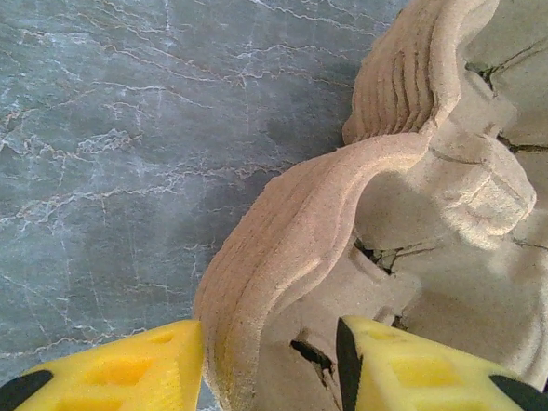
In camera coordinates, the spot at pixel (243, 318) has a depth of 3in.
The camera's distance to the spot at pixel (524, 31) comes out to 6in.
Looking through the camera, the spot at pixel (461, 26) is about 5in away.
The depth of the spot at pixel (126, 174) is 6in.
